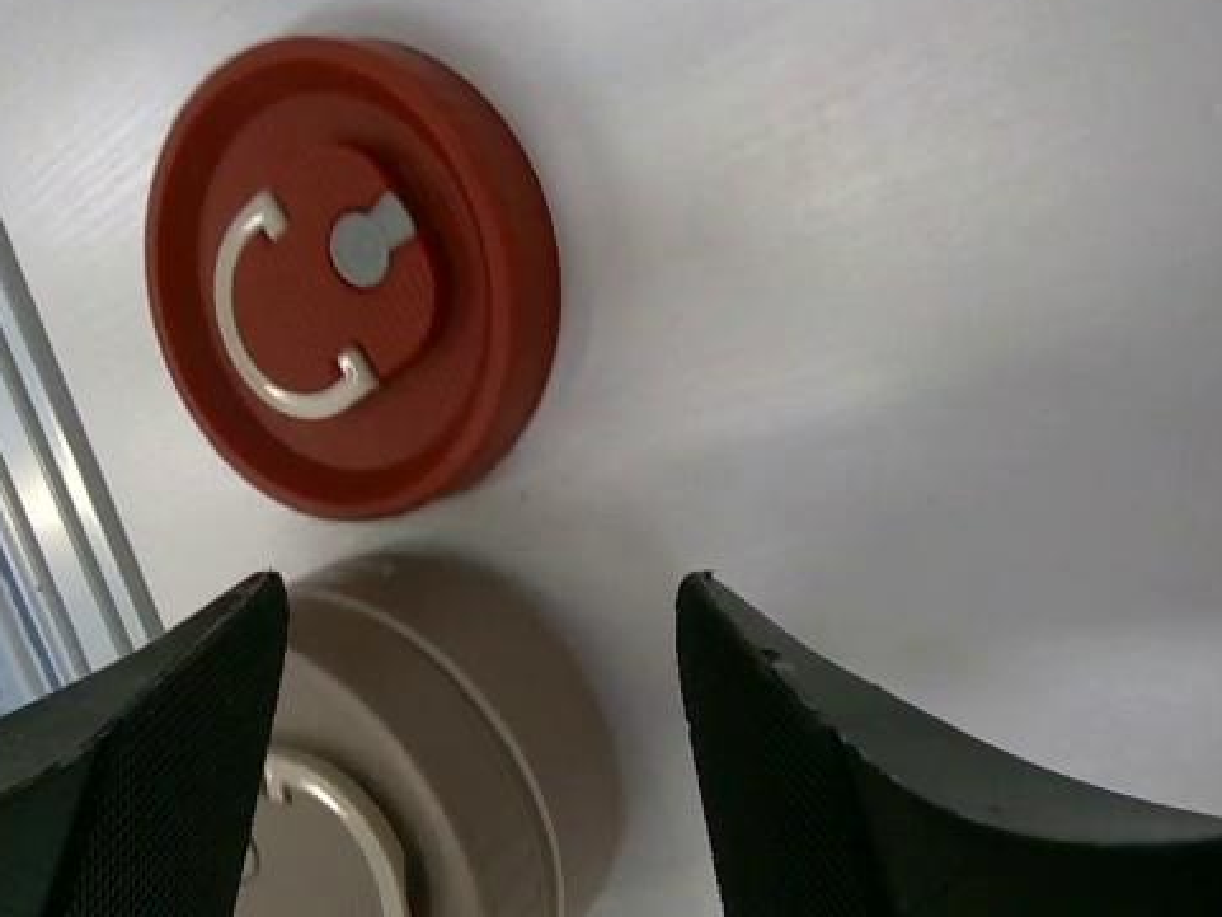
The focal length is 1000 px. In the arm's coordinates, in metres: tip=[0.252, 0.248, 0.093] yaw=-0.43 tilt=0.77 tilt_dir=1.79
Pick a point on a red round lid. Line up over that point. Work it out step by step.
Red round lid: at (351, 245)
Going straight down, the gripper lands at: (671, 460)
Offset right in the image ~ -0.073 m
Offset up in the image ~ 0.045 m
Image right, in the arm's axes = (cos(yaw), sin(yaw)) = (cos(-0.43), sin(-0.43)) = (0.909, -0.417)
Image up, in the arm's axes = (-sin(yaw), cos(yaw)) = (0.417, 0.909)
Move = offset right * image right + offset up * image up = -0.073 * (0.909, -0.417) + 0.045 * (0.417, 0.909) = (-0.048, 0.071) m
New position = tip + move = (0.252, 0.248) + (-0.048, 0.071) = (0.204, 0.319) m
Length of the move = sqrt((-0.048)**2 + 0.071**2) = 0.086 m
Lined up before moving (within 0.02 m)? 0.086 >= 0.02, so no
